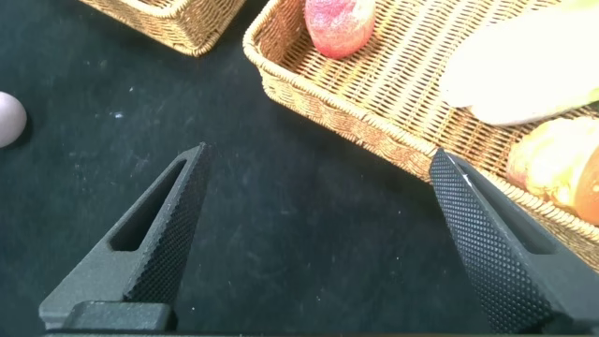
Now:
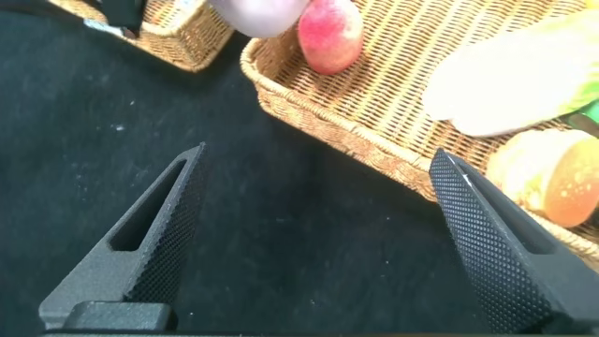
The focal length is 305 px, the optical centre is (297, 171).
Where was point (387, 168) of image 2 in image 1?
[399, 158]
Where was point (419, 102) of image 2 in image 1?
[434, 88]
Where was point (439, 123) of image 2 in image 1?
[455, 110]
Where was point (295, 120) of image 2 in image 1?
[301, 107]
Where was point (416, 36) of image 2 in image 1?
[431, 16]
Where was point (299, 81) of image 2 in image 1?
[305, 66]
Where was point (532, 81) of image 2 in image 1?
[563, 64]
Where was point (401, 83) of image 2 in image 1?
[414, 68]
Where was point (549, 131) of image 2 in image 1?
[579, 120]
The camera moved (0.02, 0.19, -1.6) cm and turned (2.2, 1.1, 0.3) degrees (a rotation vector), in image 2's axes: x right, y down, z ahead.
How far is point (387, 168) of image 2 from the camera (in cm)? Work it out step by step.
In image 1: (399, 158)
Lens distortion: small
Without the rotation = (399, 158) rotated by (-2.2, -1.1, -0.3) degrees = (392, 169)
Shift in x = 392 - 387 = 5 px, too small to triangulate
Depth by eye ≈ 28.6 cm
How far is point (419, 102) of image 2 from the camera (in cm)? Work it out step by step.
In image 1: (434, 88)
Lens distortion: small
Without the rotation = (434, 88) rotated by (-2.2, -1.1, -0.3) degrees = (425, 100)
Shift in x = 425 - 419 = 6 px, too small to triangulate
Depth by eye ≈ 31.6 cm
